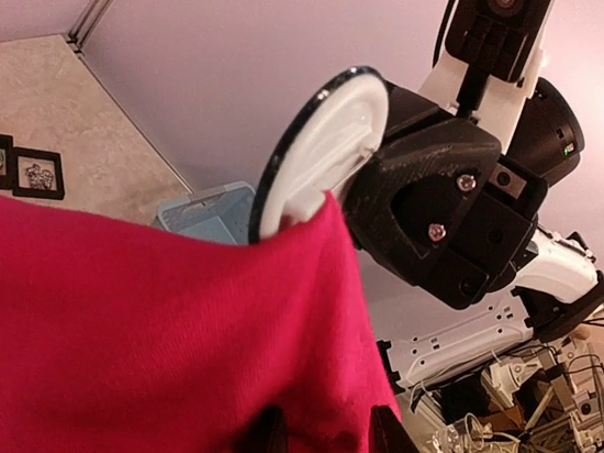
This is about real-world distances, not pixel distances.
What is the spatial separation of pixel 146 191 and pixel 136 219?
5.9 centimetres

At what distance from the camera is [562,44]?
43.7 cm

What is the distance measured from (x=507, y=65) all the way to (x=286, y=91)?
48.6 cm

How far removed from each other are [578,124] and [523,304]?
1.067 ft

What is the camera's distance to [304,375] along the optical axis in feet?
0.262

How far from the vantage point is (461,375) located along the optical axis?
73.5 cm

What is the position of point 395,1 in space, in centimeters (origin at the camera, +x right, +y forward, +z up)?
(13.3, 47.9, 32.5)

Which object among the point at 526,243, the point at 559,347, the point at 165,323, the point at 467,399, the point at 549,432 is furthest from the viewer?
the point at 549,432

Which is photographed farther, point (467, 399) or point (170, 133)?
point (467, 399)

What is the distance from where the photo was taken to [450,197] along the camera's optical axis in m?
0.132

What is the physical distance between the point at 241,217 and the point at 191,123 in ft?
0.623

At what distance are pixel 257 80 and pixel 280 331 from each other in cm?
57.0

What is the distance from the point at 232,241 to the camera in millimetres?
627

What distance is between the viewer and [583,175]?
0.504 meters

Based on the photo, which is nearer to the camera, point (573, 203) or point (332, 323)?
point (332, 323)

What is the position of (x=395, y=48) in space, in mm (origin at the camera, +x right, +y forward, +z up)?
(135, 509, 259)

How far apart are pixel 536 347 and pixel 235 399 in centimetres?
78.3

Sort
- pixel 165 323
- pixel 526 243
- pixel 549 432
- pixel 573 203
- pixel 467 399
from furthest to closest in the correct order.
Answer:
pixel 549 432
pixel 467 399
pixel 573 203
pixel 526 243
pixel 165 323

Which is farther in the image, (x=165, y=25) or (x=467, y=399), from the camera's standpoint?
(x=467, y=399)

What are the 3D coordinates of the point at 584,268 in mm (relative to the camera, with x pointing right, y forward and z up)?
(304, 335, -46)

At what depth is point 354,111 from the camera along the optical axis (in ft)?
0.214

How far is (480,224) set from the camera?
145 millimetres

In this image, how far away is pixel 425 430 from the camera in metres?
0.723
